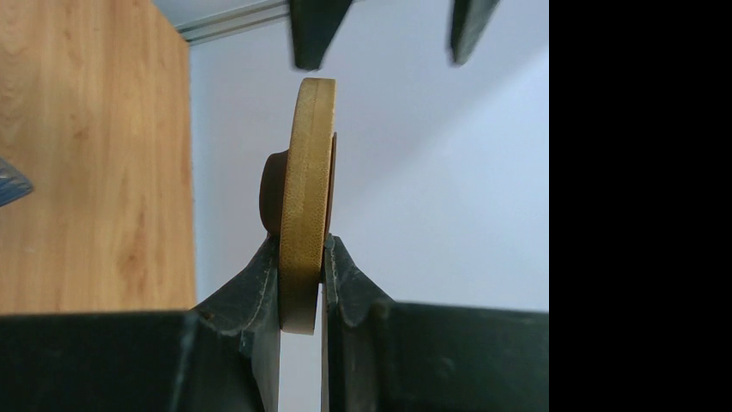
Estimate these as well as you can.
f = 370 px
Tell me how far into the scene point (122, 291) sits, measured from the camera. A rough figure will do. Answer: approx. 451 mm
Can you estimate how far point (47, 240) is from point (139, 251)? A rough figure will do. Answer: approx. 137 mm
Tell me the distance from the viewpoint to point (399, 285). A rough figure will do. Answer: approx. 549 mm
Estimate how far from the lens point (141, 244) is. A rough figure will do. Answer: approx. 502 mm
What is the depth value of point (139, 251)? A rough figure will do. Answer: approx. 495 mm
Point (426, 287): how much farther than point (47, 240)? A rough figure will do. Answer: approx. 171 mm
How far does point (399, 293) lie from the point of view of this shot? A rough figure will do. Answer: approx. 546 mm
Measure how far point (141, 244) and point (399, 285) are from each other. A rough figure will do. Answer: approx. 375 mm
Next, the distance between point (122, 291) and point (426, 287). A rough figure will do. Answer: approx. 419 mm
